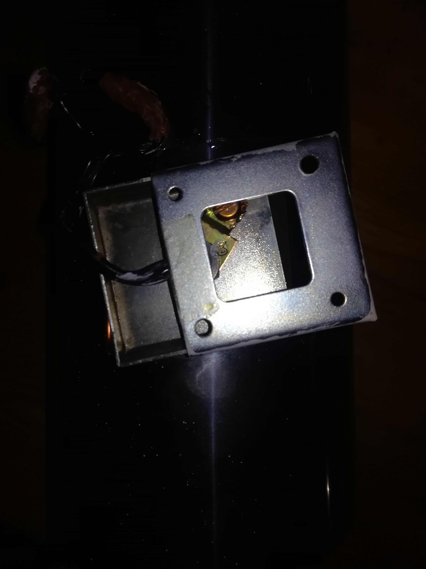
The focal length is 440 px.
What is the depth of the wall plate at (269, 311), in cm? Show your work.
Endpoints: (168, 264), (355, 224)
Physical span ≈ 4.4 cm
Span in pixels = √((355 − 168)² + (264 − 224)²) = 191 px
Depth = focal length × physical span ÷ span in pixels = 440 × 4.4 ÷ 191 = 10.1 cm
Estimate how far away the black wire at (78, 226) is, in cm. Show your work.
Endpoints: (125, 145), (126, 284)
Physical span ≈ 3.3 cm
Span in pixels = √((126 − 125)² + (284 − 145)²) = 139 px
Depth = focal length × physical span ÷ span in pixels = 440 × 3.3 ÷ 139 = 10.4 cm
